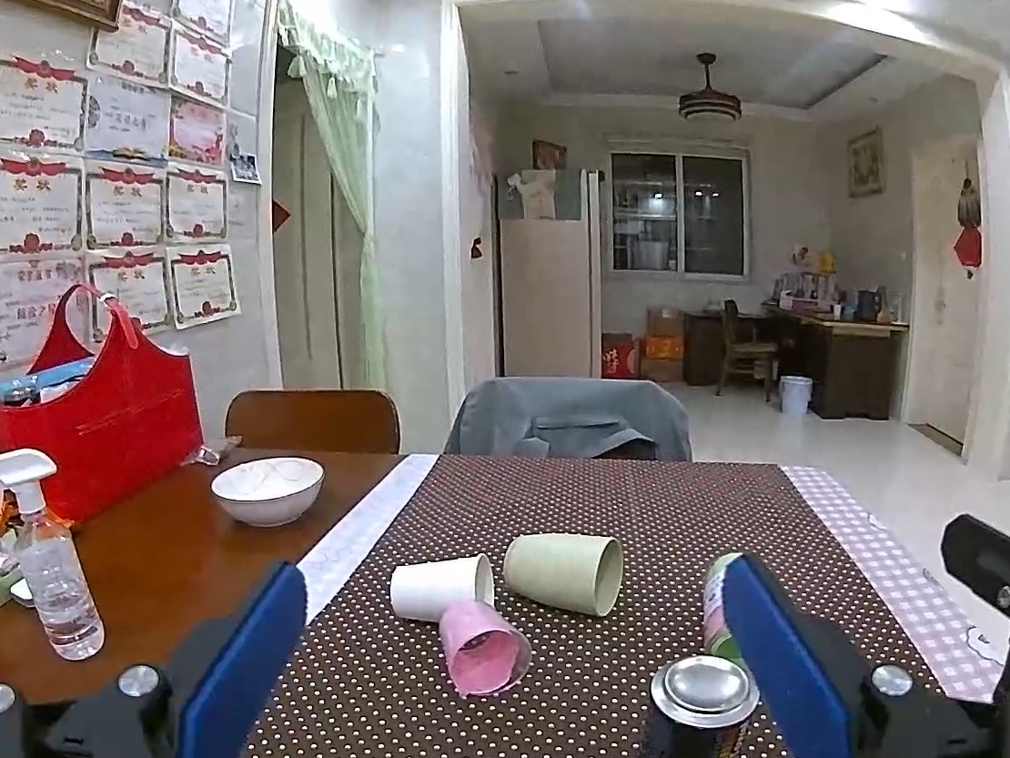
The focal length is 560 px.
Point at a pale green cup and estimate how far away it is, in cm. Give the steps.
Position in the image: (564, 571)
Opposite edges: (558, 608), (567, 534)
Size in pixels = √((567 − 558)² + (608 − 534)²) = 75 px
Real size ≈ 7.4 cm
Distance from the camera = focal length × real size ÷ size in pixels = 560 × 7.4 ÷ 75 = 55.3 cm
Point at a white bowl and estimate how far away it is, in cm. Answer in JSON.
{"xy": [251, 501], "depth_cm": 69.1}
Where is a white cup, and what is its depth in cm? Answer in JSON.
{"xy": [428, 588], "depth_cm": 50.1}
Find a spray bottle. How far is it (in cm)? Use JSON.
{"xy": [49, 563], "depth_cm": 39.4}
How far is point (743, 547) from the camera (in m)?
0.645
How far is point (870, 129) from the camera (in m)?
3.534
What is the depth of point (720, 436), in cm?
336.7
